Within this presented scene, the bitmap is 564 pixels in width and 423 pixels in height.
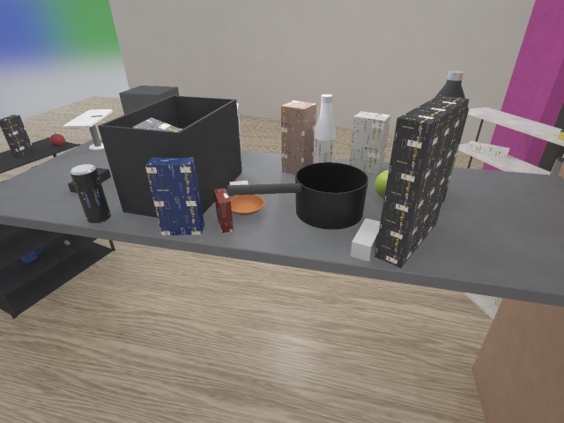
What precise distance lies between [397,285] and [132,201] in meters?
1.587

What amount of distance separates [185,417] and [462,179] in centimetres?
132.0

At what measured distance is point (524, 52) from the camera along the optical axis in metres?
1.843

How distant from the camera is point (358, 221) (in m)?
0.805

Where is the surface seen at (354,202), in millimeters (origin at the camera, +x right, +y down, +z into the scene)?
(161, -20, 758)

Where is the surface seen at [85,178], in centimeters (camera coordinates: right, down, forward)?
(-43.1, -7.3, 75.2)

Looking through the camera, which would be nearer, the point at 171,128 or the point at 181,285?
the point at 171,128

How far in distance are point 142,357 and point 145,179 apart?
3.717 feet

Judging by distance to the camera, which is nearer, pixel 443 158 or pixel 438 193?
pixel 443 158

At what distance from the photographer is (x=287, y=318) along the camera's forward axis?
1758 millimetres

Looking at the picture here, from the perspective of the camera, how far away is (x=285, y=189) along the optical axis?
2.473 ft

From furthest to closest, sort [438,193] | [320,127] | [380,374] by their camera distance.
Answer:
[380,374]
[320,127]
[438,193]

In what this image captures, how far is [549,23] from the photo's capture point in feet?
5.305

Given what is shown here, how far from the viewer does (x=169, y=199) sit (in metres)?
0.723

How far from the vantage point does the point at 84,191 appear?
0.765 meters

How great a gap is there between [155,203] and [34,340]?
4.803 ft

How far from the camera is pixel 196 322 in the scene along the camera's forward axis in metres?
1.740
